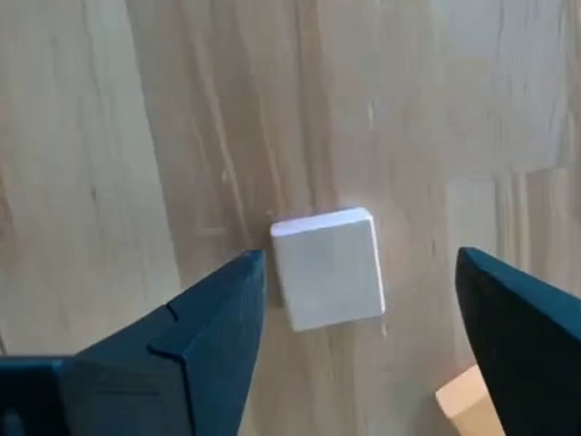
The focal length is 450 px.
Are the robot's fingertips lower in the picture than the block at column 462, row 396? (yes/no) No
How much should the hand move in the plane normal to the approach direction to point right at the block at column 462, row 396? 0.036 meters right, then 0.063 meters down
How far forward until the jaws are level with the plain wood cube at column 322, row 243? 0.031 meters
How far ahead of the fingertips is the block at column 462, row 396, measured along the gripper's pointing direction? 0.021 meters
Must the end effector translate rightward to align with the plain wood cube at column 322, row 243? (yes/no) No
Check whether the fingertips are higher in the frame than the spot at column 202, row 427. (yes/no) Yes
